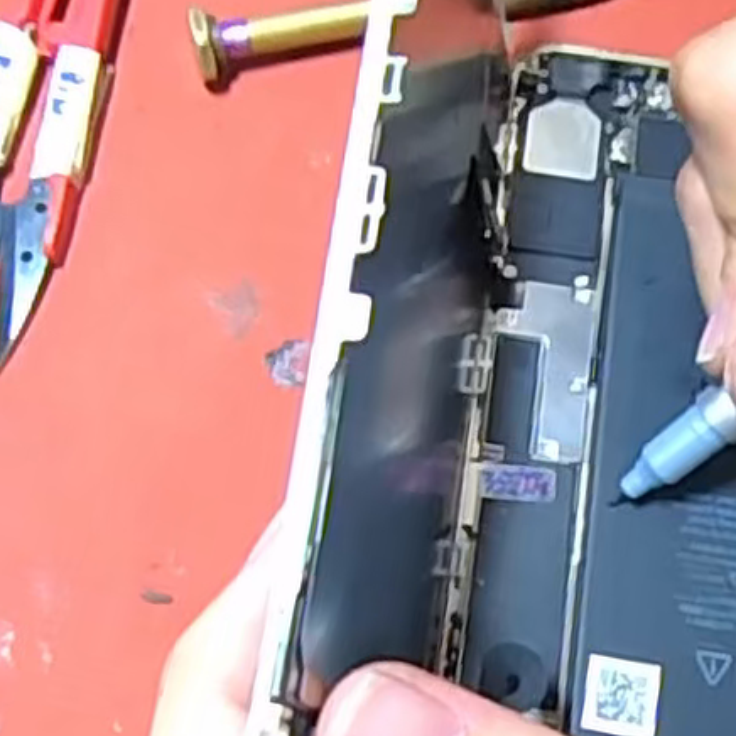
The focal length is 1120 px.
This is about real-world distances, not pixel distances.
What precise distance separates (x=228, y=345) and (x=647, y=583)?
0.287 feet

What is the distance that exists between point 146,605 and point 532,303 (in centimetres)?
8.9

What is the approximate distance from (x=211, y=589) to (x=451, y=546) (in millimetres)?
43

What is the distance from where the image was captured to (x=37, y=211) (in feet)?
0.710

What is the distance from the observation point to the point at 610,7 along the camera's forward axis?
9.50 inches

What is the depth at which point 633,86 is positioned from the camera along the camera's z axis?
228 millimetres

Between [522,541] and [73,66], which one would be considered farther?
[73,66]

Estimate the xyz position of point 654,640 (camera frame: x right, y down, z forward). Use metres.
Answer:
(0.049, 0.047, 0.188)

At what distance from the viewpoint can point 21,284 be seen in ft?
0.699

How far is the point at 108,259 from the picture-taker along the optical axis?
217 mm

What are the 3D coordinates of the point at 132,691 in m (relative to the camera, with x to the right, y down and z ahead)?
(-0.040, 0.055, 0.189)

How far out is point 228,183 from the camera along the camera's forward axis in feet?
0.736

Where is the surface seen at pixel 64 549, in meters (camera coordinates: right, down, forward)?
(-0.053, 0.032, 0.197)

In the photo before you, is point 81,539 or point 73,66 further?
point 73,66

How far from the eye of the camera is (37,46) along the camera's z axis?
0.745ft

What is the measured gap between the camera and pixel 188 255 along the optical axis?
21.8cm

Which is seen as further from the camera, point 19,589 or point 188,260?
point 188,260

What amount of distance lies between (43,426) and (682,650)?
120 mm

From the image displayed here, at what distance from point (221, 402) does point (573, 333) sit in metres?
0.066

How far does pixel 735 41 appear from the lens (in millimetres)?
158

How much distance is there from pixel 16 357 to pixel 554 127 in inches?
4.43
